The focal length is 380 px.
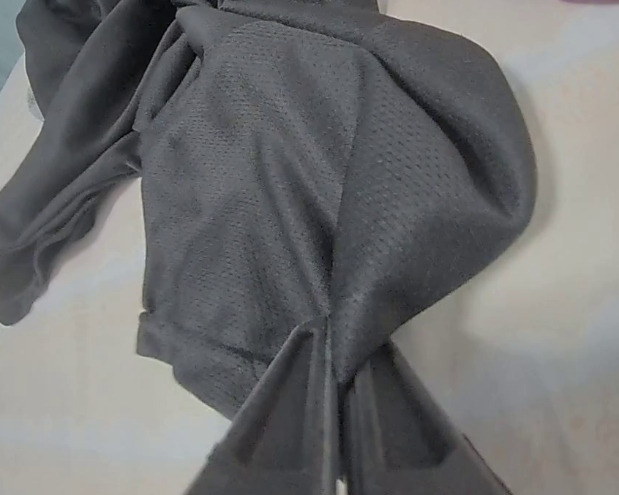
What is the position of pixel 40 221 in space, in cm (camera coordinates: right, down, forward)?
(-15.1, -0.6, 19.2)

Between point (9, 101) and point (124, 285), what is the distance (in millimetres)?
836

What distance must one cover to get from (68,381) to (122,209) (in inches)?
3.62

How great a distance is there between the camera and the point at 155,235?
0.127 meters

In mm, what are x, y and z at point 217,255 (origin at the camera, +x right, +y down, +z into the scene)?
(-26, 3, 109)

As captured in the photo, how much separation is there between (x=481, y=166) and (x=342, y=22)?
0.055m

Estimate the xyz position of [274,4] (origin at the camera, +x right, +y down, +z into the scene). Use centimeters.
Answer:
(-1.3, -8.3, 11.3)

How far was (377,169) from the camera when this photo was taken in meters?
0.078

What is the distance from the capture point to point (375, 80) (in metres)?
0.082

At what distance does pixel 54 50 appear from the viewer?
7.41 inches

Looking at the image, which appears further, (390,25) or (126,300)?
(126,300)

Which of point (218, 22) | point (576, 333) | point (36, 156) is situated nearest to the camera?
point (576, 333)

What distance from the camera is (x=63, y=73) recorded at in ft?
0.630

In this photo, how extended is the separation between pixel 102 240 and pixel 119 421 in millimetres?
96

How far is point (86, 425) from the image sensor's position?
157 mm

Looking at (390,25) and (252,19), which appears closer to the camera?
(390,25)

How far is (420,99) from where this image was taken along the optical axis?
81 millimetres

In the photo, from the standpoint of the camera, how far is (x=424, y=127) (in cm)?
7.6

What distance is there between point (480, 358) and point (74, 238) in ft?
0.699

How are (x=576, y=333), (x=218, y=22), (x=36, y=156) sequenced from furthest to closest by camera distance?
(x=36, y=156), (x=218, y=22), (x=576, y=333)

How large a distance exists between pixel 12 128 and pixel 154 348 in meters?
0.610

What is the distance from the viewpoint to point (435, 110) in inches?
3.12

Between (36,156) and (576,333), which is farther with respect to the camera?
(36,156)
